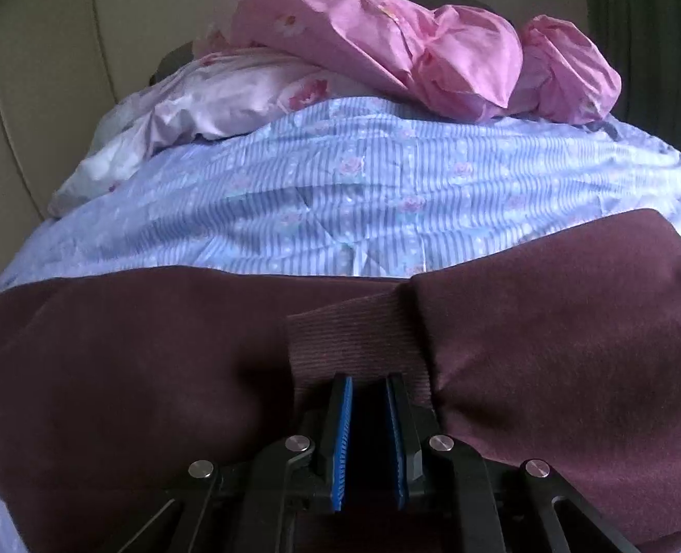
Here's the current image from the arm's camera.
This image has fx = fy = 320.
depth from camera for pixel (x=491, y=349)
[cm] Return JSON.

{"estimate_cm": 10.6}

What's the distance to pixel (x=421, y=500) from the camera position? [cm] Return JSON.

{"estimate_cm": 5.8}

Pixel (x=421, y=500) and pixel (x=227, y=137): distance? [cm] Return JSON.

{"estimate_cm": 56.7}

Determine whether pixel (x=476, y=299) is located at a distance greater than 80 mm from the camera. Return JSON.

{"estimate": true}

